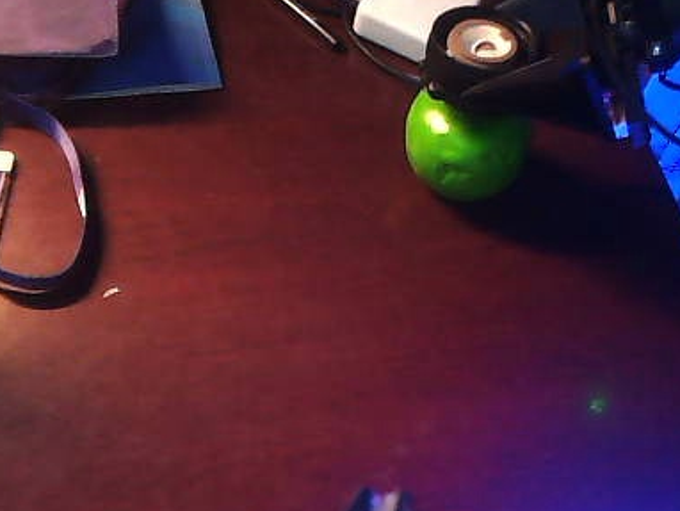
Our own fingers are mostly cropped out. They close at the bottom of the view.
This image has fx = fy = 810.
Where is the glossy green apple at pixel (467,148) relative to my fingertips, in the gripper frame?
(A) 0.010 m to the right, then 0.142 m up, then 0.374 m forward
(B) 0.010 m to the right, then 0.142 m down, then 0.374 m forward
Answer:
(B)
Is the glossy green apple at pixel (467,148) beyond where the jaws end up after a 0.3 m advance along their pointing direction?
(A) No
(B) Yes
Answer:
(B)
